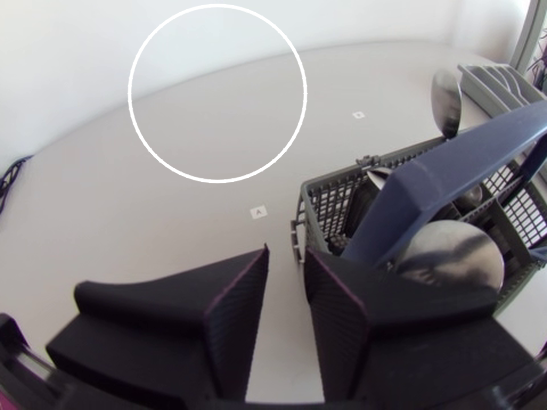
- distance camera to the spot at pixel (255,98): 0.43m
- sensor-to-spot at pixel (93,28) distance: 0.32m
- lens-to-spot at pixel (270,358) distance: 0.22m
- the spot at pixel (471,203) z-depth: 0.16m
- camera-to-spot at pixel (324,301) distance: 0.07m
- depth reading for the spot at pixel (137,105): 0.47m
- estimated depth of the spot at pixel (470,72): 0.37m
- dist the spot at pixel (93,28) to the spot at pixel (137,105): 0.21m
